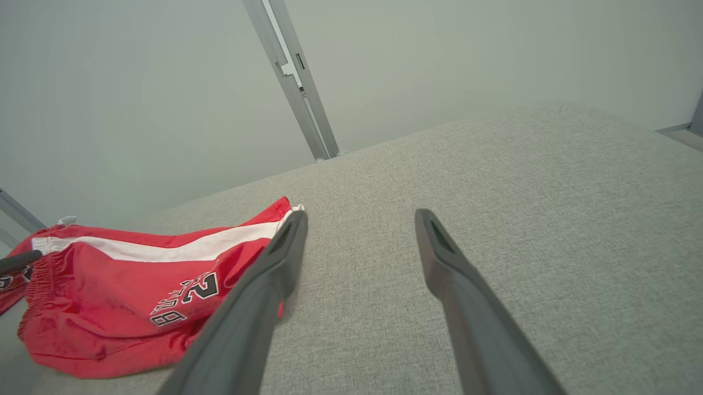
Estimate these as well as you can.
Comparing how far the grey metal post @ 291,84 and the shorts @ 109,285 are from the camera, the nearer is the shorts.
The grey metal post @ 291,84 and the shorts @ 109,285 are 55.7 cm apart.
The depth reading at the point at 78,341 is 22.8 cm.
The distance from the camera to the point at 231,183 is 80.3 cm.
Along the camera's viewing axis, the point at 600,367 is 14.1 cm out.
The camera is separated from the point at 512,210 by 24.0 cm.
